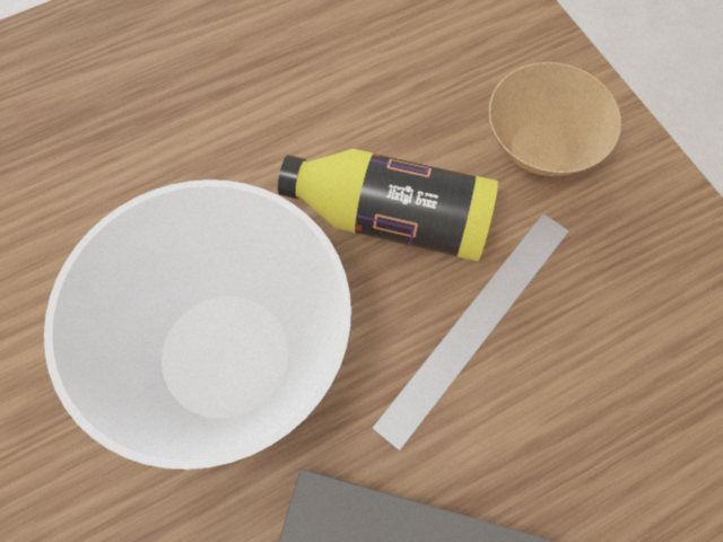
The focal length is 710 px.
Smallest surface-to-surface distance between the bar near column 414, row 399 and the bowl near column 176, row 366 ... 5.8cm
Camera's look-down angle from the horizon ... 67°
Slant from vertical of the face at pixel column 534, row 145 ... 90°
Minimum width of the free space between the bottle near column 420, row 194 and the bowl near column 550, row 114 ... 2.1cm
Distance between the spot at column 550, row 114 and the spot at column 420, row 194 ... 15.1cm
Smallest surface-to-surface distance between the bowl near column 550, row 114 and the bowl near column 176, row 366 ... 15.7cm
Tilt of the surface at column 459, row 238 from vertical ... 28°
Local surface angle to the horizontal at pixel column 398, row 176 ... 6°
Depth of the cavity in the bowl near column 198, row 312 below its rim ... 8.8cm
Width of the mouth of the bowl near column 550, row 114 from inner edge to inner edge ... 9.3cm
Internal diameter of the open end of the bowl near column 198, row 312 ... 16.5cm
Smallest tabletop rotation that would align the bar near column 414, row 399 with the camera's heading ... 38°
